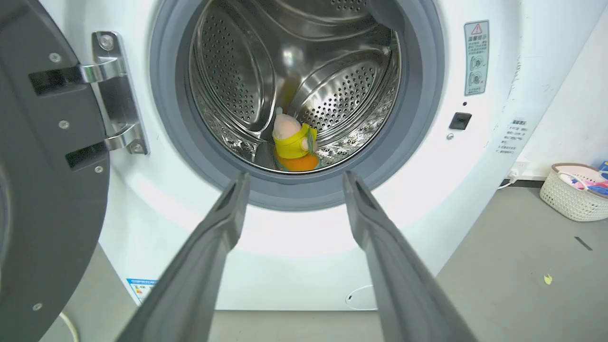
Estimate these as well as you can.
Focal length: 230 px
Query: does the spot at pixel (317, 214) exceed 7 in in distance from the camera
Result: yes
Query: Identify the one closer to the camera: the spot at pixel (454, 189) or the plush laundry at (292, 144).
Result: The spot at pixel (454, 189), it seems.
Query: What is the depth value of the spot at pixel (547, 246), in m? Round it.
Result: Around 0.75 m.
